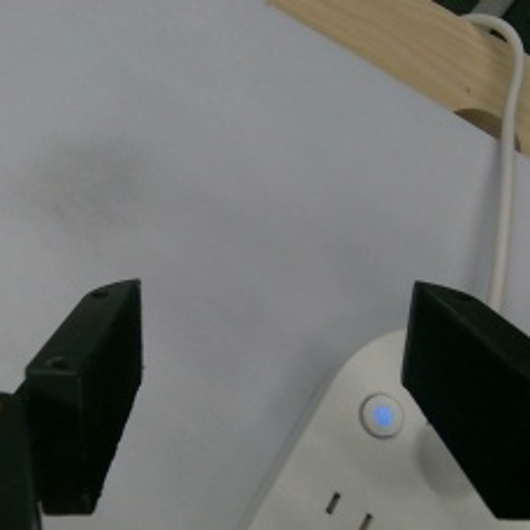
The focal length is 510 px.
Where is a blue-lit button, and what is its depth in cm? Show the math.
Location: (383, 417)
Edges: (381, 394), (381, 438)
Size in pixels = 438 − 394 = 44 px
True size ≈ 1.6 cm
Depth = focal length × true size ÷ size in pixels = 510 × 1.6 ÷ 44 = 18.5 cm
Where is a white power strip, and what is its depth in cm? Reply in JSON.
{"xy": [369, 491], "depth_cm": 17.5}
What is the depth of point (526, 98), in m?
0.303
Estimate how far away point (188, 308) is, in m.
0.230
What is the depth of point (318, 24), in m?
0.328
